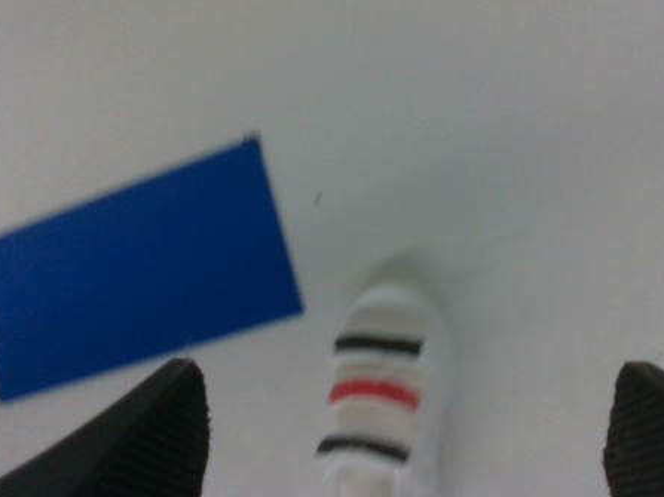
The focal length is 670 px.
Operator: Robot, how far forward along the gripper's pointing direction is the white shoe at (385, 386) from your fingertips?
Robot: I'd say 136 mm.
